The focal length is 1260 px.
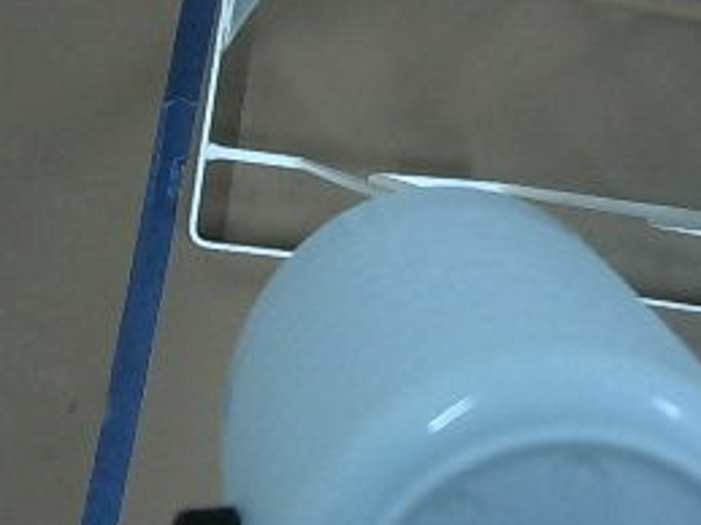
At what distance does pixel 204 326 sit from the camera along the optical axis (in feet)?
1.225

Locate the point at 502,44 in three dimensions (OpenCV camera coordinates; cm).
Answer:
(4.6, -6.7, 37.9)

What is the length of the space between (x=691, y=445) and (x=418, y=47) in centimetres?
25.7

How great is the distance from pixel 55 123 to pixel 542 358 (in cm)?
25.5

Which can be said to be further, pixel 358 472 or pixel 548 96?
pixel 548 96

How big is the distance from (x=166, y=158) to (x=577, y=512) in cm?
25.2

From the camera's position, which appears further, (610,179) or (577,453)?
(610,179)

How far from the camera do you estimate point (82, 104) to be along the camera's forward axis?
0.363m

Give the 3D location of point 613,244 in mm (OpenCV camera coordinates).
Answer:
(81, -5, 387)

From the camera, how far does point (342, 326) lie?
0.160m

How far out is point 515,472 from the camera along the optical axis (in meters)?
0.132

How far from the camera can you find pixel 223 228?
37.1 cm

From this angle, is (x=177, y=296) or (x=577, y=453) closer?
(x=577, y=453)

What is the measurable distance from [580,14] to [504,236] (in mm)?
227

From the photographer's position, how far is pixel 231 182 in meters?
0.370

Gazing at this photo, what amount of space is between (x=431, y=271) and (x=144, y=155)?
0.219m

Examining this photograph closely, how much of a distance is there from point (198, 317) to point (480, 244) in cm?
21.3

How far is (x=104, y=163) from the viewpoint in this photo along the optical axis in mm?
365

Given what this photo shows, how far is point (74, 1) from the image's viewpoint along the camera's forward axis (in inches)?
14.16

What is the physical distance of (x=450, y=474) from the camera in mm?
132

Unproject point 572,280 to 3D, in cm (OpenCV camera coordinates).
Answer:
(2.8, 0.2, 16.1)
